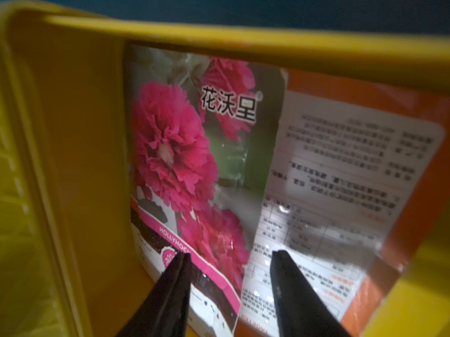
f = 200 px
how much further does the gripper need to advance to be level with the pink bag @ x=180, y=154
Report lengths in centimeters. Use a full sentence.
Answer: Looking down the gripper's axis, the fingertips are behind the pink bag @ x=180, y=154 by 4.0 centimetres.
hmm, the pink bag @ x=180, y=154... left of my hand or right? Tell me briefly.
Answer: Measured against the claw, the pink bag @ x=180, y=154 lies left.
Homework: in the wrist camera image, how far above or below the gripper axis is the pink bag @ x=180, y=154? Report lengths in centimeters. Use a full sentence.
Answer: From the hand camera's perspective, the pink bag @ x=180, y=154 is offset from the gripper centerline by 3.6 centimetres up.
